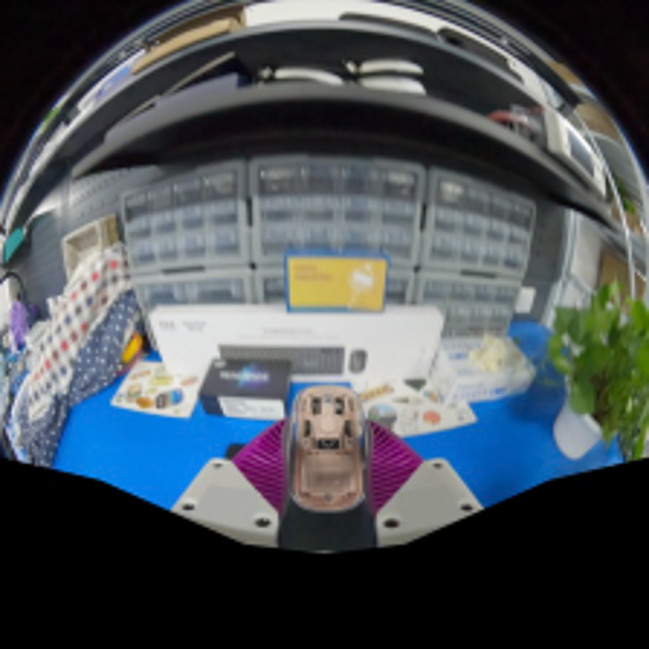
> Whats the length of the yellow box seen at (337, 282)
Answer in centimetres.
14 cm.
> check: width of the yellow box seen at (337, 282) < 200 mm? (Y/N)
Y.
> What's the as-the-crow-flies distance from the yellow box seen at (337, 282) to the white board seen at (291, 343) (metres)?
0.13 m.
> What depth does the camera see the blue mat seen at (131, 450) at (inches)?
11 in.
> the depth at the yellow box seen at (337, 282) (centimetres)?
37 cm.
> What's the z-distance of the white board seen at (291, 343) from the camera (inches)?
17 in.
